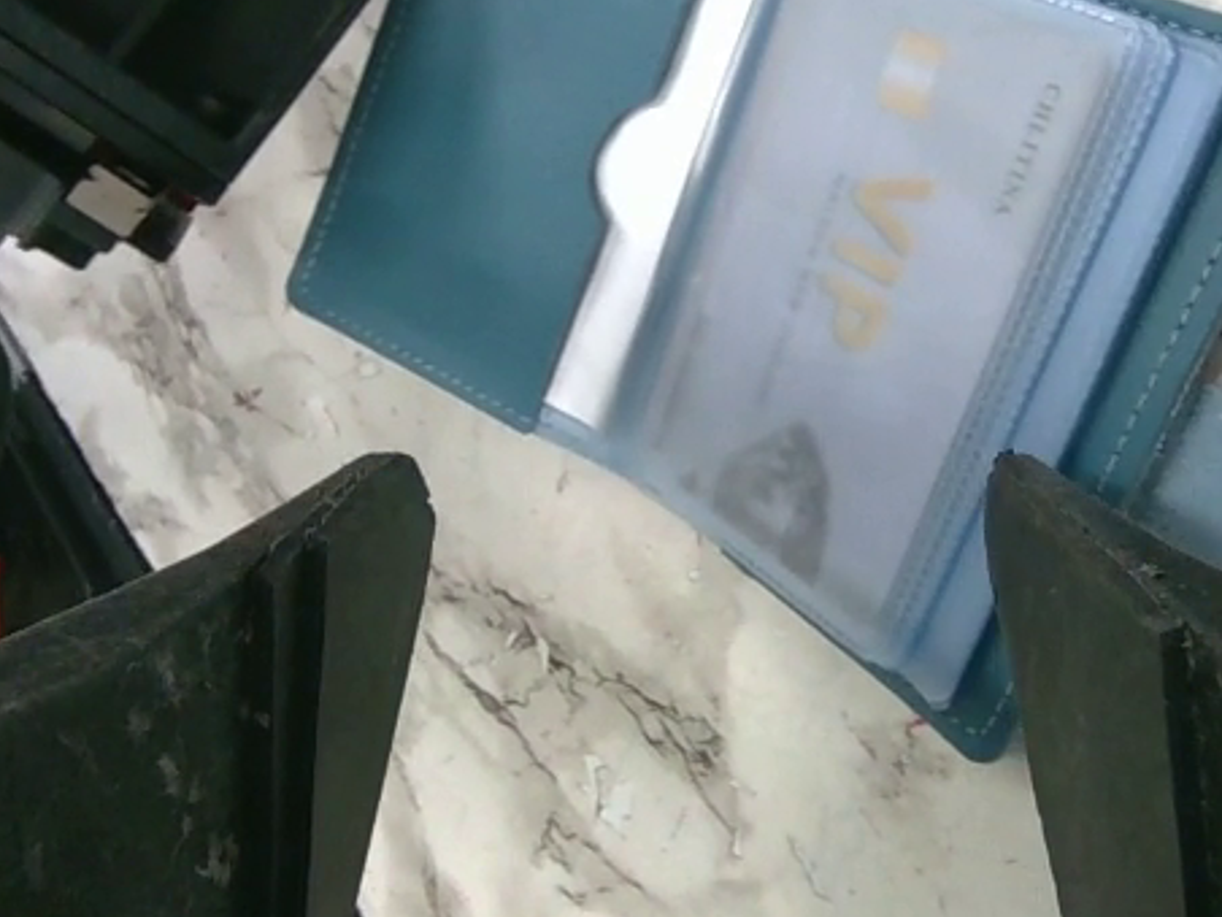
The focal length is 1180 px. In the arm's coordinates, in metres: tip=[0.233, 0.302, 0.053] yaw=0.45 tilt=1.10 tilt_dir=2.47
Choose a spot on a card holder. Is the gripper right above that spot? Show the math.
Card holder: at (547, 12)
Where the gripper would land: (842, 468)
Gap right in the image ≈ -0.053 m
Gap up in the image ≈ 0.078 m
Image right, in the arm's axes = (cos(yaw), sin(yaw)) = (cos(0.45), sin(0.45)) = (0.900, 0.435)
Image up, in the arm's axes = (-sin(yaw), cos(yaw)) = (-0.435, 0.900)
Move = gap right × image right + gap up × image up = -0.053 × (0.900, 0.435) + 0.078 × (-0.435, 0.900) = (-0.082, 0.047) m
Target = tip + move = (0.233, 0.302) + (-0.082, 0.047) = (0.151, 0.349) m
Length of the move = √((-0.082)² + 0.047²) = 0.095 m
Lined up (within 0.02 m)? 0.095 ≥ 0.02, so no
